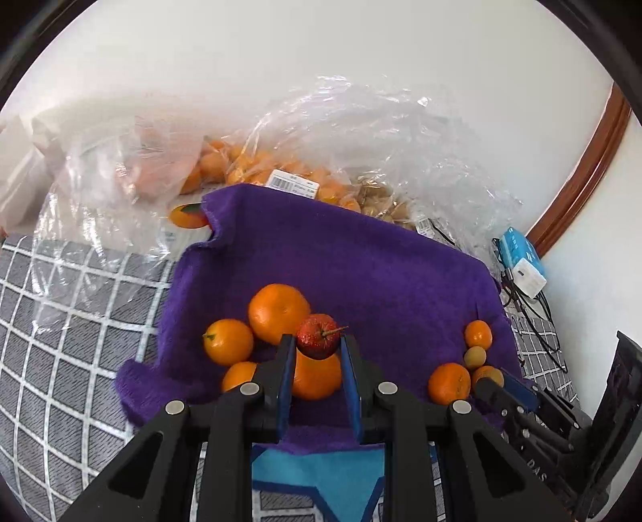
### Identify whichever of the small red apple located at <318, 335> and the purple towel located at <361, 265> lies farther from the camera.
It's the purple towel.

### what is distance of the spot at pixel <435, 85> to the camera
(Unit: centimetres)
Around 24.1 centimetres.

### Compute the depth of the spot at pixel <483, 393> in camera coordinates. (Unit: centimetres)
15.1 centimetres or so.

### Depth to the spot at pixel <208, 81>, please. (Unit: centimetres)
The spot at pixel <208, 81> sits about 22.5 centimetres away.

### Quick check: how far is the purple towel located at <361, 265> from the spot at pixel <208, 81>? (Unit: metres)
My estimate is 0.313 metres.

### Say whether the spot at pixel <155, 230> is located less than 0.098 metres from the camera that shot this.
no

